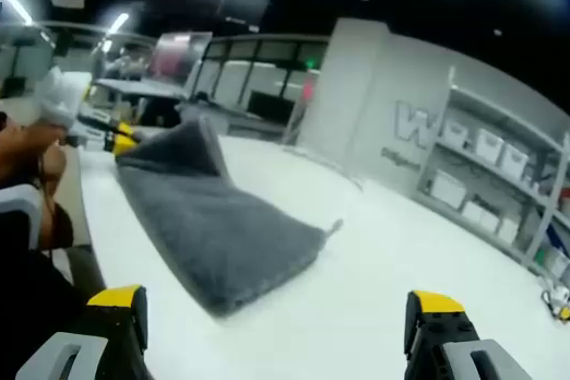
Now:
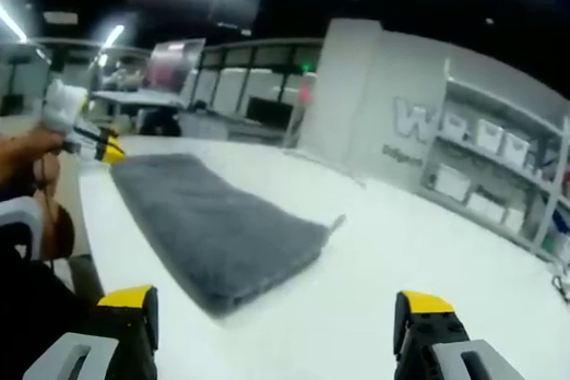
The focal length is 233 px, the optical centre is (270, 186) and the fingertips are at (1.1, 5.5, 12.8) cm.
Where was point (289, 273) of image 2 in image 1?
[288, 277]
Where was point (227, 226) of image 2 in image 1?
[228, 226]
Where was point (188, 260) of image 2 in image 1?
[190, 260]
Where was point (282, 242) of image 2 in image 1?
[281, 244]
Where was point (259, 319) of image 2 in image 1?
[258, 322]
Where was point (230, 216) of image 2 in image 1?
[231, 216]
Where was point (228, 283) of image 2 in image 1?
[229, 286]
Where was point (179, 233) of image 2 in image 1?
[182, 232]
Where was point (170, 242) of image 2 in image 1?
[173, 241]
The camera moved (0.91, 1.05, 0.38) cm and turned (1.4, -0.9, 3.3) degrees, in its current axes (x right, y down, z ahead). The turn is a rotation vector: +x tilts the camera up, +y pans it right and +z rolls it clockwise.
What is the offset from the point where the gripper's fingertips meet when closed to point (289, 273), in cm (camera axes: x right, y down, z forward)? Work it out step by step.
In image 1: (288, 277)
Lens distortion: small
Without the rotation = (288, 277) rotated by (-1.4, 0.9, -3.3) degrees = (297, 282)
Parallax in y = 282 - 273 = 9 px, too small to triangulate
Depth ~ 23.3 cm
Right of the camera ~ 2.0 cm
Down from the camera ~ 9.1 cm
From the fingertips = (right, down, depth) - fingertips = (2.0, 9.1, 23.3) - (1.1, 5.5, 12.8) = (0.9, 3.6, 10.5) cm
If I closed now, would that point be between the fingertips? no
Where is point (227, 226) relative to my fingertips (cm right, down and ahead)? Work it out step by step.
In image 1: (228, 226)
Lens distortion: small
Without the rotation = (228, 226) rotated by (-1.4, 0.9, -3.3) degrees = (234, 234)
Parallax in y = 234 - 226 = 8 px, too small to triangulate
Depth ~ 23.9 cm
Right of the camera = (x - centre x) * depth / focal length = (227 - 270) * 23.9 / 233 = -4.4 cm
Down from the camera = (y - centre y) * depth / focal length = (226 - 186) * 23.9 / 233 = 4.1 cm
From the fingertips = (right, down, depth) - fingertips = (-4.4, 4.1, 23.9) - (1.1, 5.5, 12.8) = (-5.5, -1.4, 11.1) cm
If I closed now, would that point be between the fingertips? no
